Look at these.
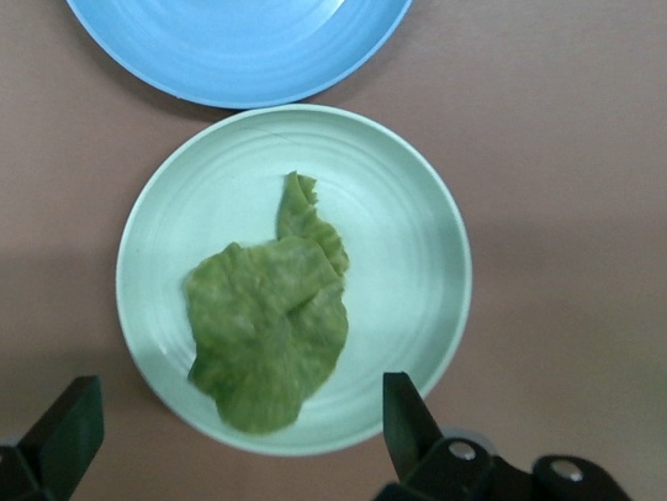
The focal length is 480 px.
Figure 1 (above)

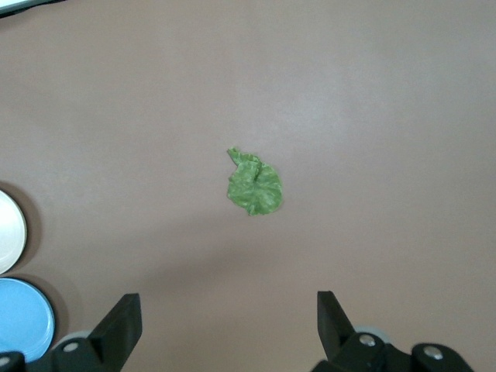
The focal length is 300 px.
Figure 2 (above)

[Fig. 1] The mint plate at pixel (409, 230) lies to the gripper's right.
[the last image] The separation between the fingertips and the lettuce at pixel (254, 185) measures 17.1 inches.
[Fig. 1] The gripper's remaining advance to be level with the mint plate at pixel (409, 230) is 4.6 inches.
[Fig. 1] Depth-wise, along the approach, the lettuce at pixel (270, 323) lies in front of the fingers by 4.0 inches.
